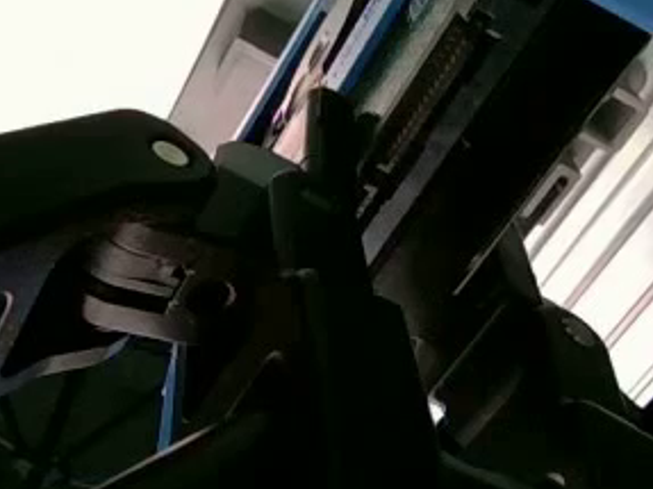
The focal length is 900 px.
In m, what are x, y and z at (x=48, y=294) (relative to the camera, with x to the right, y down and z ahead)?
(-0.032, 0.006, 0.104)

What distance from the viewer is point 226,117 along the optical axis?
485 mm

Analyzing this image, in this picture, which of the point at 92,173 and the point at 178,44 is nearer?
the point at 92,173

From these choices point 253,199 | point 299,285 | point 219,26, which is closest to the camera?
point 299,285

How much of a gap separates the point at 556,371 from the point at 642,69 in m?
0.393

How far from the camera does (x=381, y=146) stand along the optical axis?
0.138 m

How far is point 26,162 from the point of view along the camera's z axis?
96mm

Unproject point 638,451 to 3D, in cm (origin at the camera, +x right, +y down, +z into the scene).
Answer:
(3.5, 2.3, 10.1)

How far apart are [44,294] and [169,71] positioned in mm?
389

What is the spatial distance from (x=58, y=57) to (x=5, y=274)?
41.4cm

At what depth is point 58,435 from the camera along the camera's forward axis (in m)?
1.388

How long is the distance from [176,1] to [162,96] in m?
0.053

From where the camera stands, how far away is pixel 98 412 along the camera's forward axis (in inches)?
56.37

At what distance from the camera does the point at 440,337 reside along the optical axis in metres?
0.138

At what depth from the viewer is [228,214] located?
0.116 meters

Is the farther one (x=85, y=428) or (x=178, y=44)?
(x=85, y=428)

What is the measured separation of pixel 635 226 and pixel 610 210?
0.063 ft

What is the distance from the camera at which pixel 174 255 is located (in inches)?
4.30

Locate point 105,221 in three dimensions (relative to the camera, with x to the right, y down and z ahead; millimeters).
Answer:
(-24, -3, 100)

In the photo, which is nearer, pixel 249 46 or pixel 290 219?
pixel 290 219

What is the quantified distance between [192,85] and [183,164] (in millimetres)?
376

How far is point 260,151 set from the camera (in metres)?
0.135

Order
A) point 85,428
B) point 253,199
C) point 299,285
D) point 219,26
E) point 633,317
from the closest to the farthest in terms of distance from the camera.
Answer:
1. point 299,285
2. point 253,199
3. point 219,26
4. point 633,317
5. point 85,428
